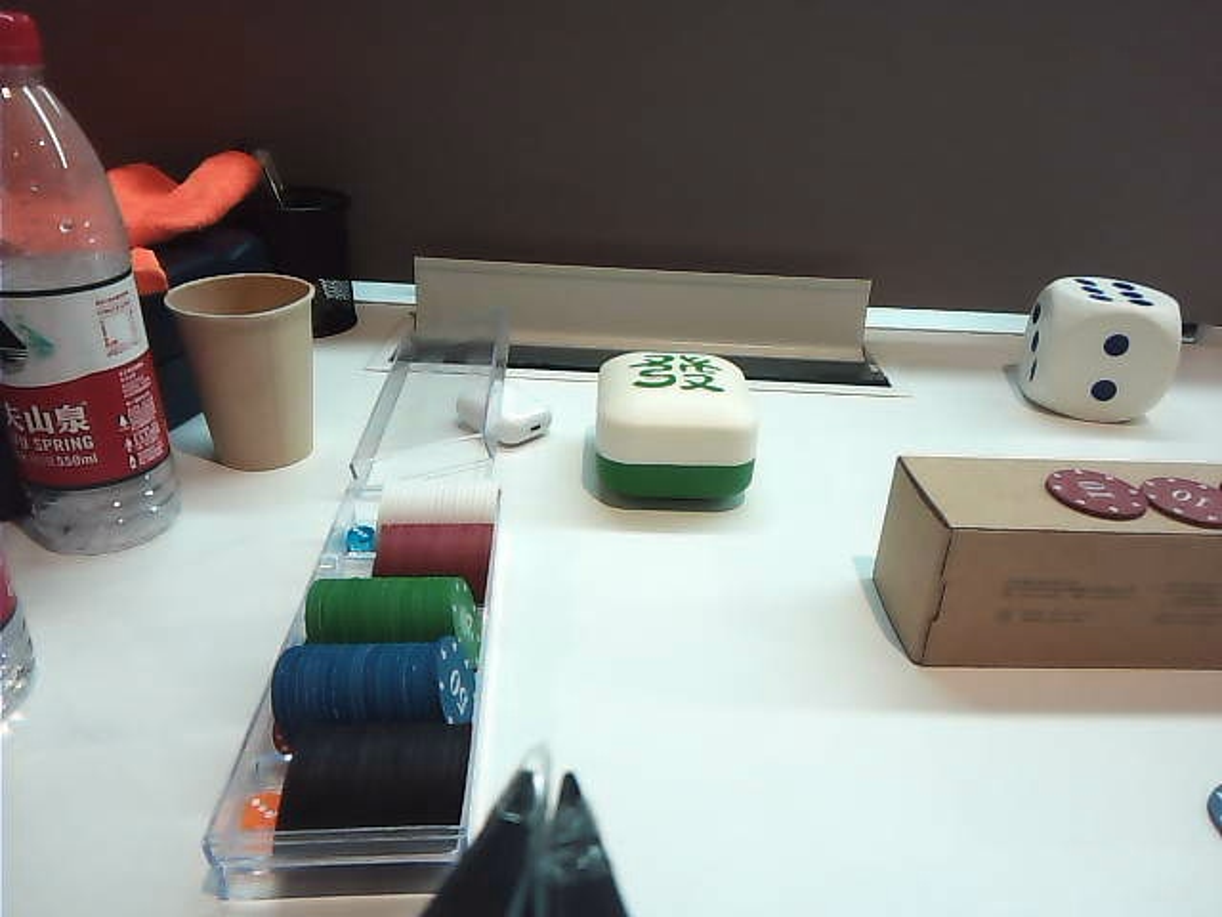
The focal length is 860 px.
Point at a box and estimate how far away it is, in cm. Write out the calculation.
Location: (1070, 574)
Endpoints: (1047, 668), (1049, 460)
Span in pixels = √((1049 − 1047)² + (668 − 460)²) = 208 px
Real span ≈ 9.1 cm
Depth = focal length × real span ÷ span in pixels = 860 × 9.1 ÷ 208 = 37.6 cm
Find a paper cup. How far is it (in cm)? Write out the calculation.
Location: (243, 363)
Endpoints: (240, 274), (240, 470)
Span in pixels = 470 − 274 = 196 px
Real span ≈ 11.1 cm
Depth = focal length × real span ÷ span in pixels = 860 × 11.1 ÷ 196 = 48.7 cm
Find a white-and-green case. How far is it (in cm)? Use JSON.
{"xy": [674, 425], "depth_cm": 44.9}
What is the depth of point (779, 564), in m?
0.432
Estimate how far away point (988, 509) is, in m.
0.354
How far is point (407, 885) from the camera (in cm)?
26.5
